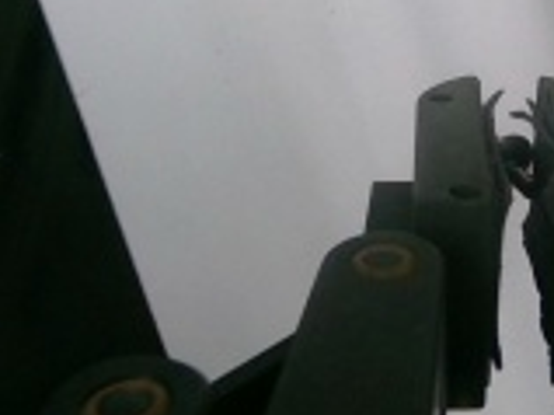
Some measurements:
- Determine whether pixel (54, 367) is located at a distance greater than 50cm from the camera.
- no
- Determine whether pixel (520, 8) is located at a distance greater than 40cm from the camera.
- no
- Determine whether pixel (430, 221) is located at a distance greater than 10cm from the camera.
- no
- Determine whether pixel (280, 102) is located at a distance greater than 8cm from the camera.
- yes
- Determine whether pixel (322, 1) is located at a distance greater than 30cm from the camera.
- no
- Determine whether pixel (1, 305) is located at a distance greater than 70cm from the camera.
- no
